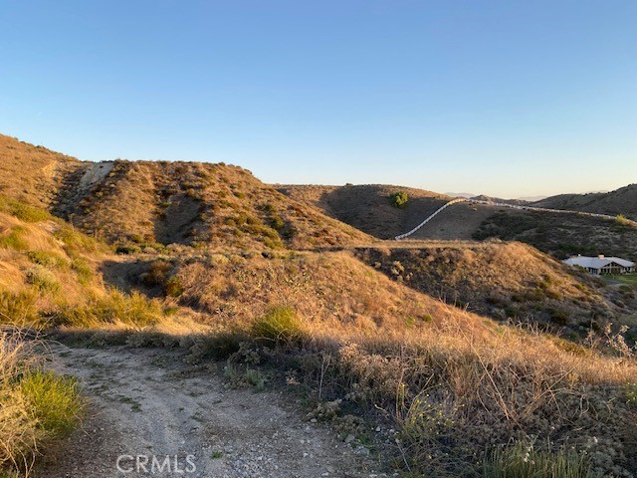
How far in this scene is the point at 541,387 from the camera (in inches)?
192

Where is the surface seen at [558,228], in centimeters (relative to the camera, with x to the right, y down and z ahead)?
(3442, -150, 5625)

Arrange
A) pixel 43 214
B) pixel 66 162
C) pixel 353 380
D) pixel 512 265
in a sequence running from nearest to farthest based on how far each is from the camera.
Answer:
pixel 353 380, pixel 43 214, pixel 512 265, pixel 66 162

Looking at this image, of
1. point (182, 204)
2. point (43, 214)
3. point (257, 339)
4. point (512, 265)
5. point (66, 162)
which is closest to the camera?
point (257, 339)

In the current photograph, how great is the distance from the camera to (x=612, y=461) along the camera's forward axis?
3705mm

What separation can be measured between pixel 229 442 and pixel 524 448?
10.1 feet

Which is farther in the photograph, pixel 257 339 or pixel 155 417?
pixel 257 339

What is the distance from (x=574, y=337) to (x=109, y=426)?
26195 millimetres

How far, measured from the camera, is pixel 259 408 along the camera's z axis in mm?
5336

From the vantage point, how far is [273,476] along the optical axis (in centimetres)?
385

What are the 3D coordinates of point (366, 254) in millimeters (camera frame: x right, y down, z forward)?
(4032, 1289, 32812)

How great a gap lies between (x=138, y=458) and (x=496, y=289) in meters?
29.3

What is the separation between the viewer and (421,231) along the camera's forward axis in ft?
220

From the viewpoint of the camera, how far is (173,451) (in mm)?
4188

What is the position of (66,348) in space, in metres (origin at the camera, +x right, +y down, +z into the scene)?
(-5.20, 2.25, 8.10)

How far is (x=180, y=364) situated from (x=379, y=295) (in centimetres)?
1811

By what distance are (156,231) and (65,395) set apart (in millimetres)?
34114

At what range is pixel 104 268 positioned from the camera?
20.8 meters

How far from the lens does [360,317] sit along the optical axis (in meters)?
20.3

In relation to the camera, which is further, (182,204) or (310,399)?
(182,204)

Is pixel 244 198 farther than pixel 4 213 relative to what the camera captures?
Yes

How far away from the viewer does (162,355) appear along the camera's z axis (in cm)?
770

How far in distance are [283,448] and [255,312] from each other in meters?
6.54
